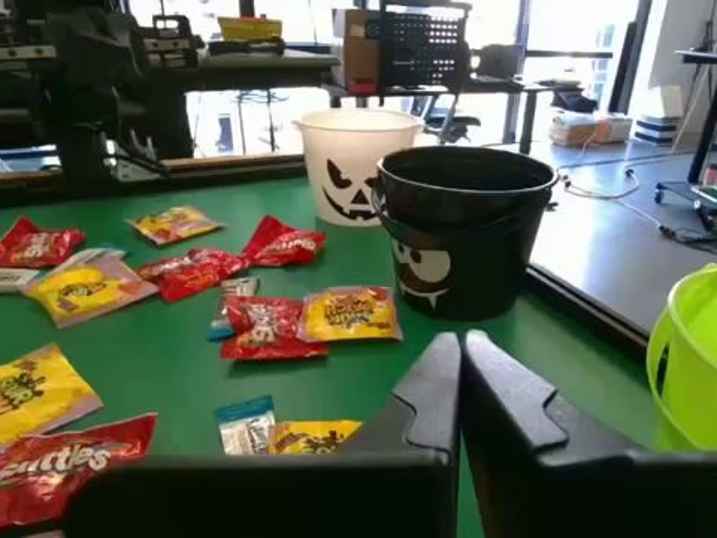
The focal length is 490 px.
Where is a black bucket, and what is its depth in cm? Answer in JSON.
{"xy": [444, 172], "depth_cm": 46.1}
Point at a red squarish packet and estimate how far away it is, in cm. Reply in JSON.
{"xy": [281, 245], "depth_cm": 49.1}
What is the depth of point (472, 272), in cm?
37.5
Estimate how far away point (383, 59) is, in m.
2.168
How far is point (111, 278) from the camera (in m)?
0.420
